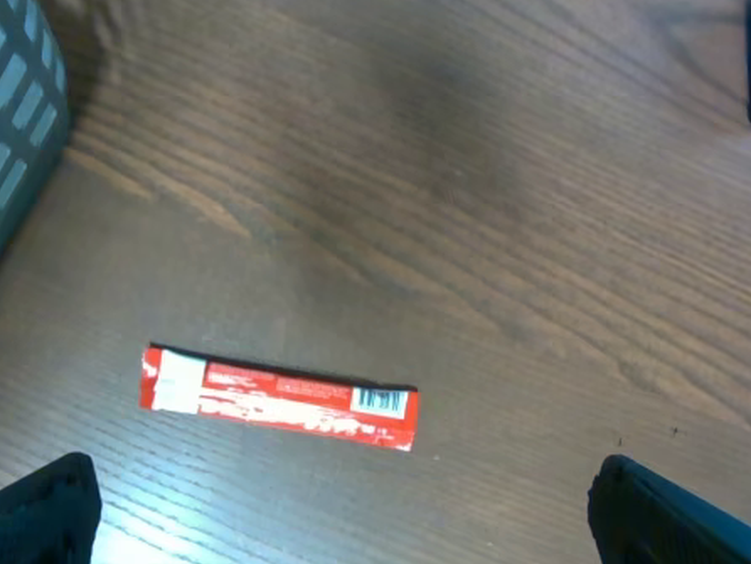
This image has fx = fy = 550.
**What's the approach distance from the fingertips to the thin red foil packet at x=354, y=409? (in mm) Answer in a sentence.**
Depth-wise, along the approach, the thin red foil packet at x=354, y=409 lies in front of the fingers by 186 mm.

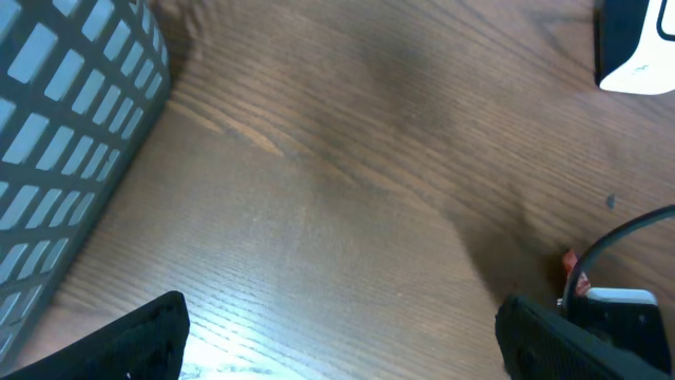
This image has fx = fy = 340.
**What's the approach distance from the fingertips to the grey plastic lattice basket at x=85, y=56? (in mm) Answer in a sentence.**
Depth-wise, along the approach, the grey plastic lattice basket at x=85, y=56 lies in front of the fingers by 130 mm.

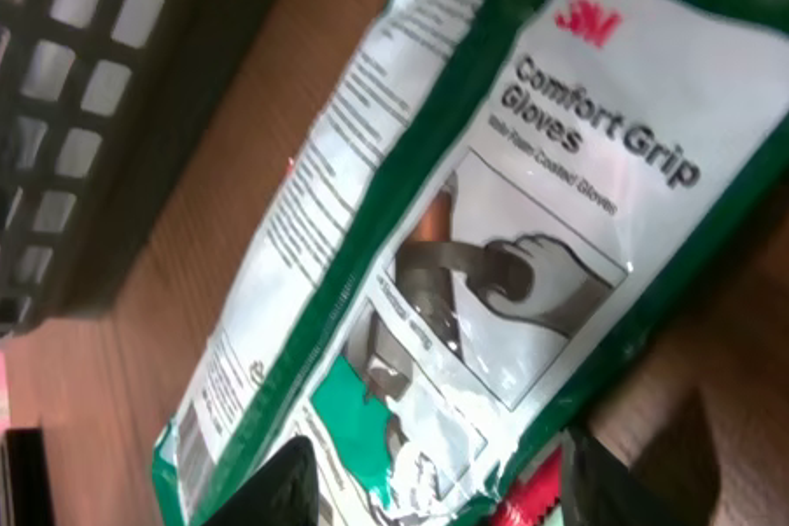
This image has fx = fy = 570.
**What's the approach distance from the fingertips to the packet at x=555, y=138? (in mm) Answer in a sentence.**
Depth-wise, along the approach, the packet at x=555, y=138 lies in front of the fingers by 50 mm.

